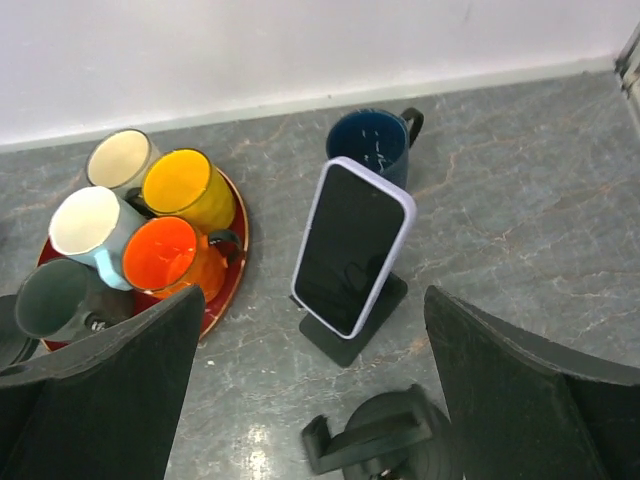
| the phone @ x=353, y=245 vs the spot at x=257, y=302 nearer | the phone @ x=353, y=245 |
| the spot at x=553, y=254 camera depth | 41 centimetres |
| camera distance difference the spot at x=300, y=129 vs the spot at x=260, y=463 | 16 centimetres |
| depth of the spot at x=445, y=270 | 43 centimetres |
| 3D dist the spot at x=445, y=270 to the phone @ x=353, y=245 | 18 centimetres |
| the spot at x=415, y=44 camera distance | 50 centimetres |
